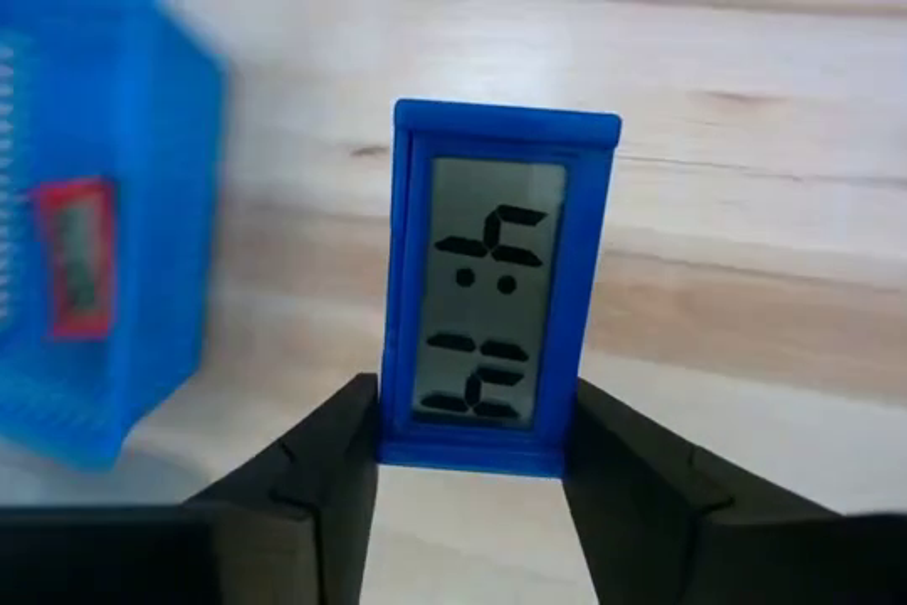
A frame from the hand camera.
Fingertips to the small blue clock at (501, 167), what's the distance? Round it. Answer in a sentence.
From the end effector fingertips to the small blue clock at (501, 167) it is 5 centimeters.

